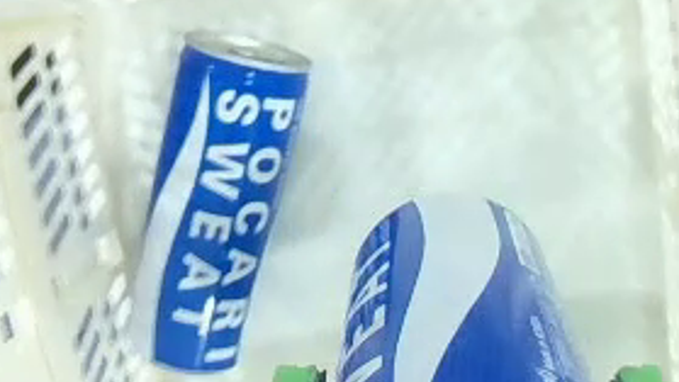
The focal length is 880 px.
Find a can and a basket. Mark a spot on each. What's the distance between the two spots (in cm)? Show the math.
Can: at (239, 88), depth: about 31.6 cm
Basket: at (590, 15), depth: about 34.3 cm
Offset across the image: about 13.7 cm
Depth offset = 34.3 - 31.6 = 2.7 cm
Straight-line distance = sqrt(offset across the image^2 + depth offset^2) = sqrt(13.7^2 + 2.7^2) = 14.0 cm
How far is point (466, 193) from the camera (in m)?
0.365
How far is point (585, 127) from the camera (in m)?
0.354
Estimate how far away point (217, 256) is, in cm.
32.8
